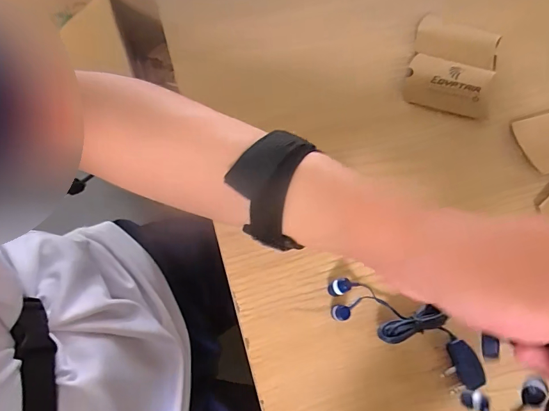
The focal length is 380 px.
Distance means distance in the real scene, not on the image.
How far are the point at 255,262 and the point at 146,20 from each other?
892 millimetres

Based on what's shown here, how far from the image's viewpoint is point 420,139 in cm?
35.4

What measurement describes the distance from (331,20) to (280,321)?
1.018 ft

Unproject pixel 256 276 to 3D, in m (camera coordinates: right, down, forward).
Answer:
(-0.014, 0.057, 0.307)

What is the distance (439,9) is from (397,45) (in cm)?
7.5

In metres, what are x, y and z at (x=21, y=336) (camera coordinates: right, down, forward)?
(-0.217, 0.112, 0.336)

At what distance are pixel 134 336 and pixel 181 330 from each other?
2.81 inches

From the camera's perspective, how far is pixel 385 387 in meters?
0.282

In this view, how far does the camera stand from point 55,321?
0.377 metres

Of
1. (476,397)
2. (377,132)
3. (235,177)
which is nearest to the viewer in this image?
(235,177)

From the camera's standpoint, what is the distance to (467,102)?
1.184 feet

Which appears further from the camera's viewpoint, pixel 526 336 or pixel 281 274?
pixel 281 274

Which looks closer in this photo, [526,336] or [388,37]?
[526,336]

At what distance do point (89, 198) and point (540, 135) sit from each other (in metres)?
0.589

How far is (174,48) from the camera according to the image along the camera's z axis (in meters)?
0.386

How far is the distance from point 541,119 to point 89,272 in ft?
1.676

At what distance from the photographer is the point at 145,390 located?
16.76 inches

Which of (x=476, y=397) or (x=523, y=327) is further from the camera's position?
(x=476, y=397)

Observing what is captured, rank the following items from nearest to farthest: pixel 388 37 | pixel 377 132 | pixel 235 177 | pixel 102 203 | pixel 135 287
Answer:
pixel 235 177 < pixel 377 132 < pixel 388 37 < pixel 135 287 < pixel 102 203

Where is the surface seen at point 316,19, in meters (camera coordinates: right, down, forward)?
(0.044, -0.194, 0.383)

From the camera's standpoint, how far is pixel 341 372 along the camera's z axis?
28.5 centimetres

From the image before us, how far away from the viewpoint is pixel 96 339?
39.3 centimetres

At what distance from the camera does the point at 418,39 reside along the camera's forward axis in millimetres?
390
